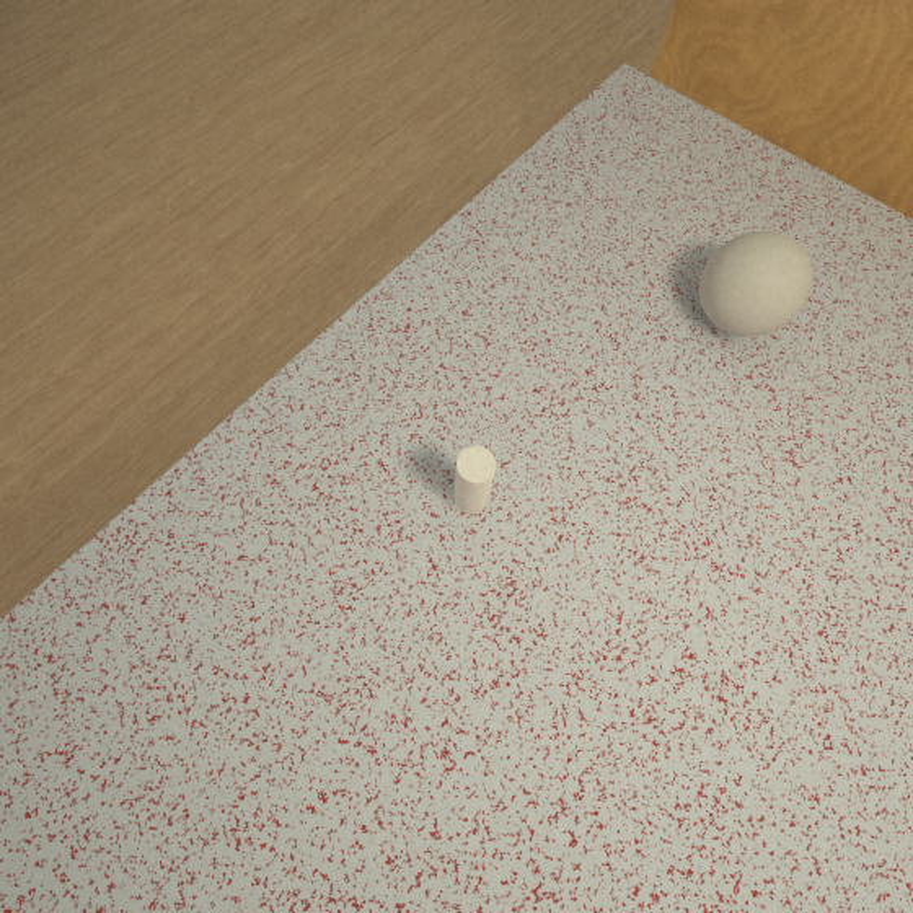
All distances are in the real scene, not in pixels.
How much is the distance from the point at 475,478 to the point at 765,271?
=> 22.2 cm
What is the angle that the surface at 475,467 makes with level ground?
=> 0 degrees
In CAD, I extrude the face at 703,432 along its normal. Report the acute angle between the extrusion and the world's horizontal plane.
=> 90 degrees
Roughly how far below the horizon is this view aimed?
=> 68 degrees
